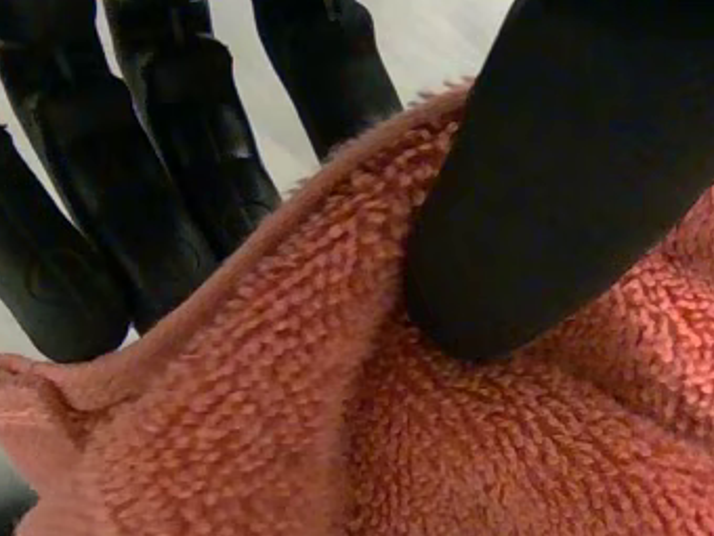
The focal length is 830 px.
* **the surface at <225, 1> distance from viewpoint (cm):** 58.2
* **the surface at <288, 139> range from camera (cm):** 62.0
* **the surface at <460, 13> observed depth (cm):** 66.5
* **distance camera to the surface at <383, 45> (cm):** 64.2
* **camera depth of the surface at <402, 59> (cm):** 65.0
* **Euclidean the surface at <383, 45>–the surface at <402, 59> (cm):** 1.9
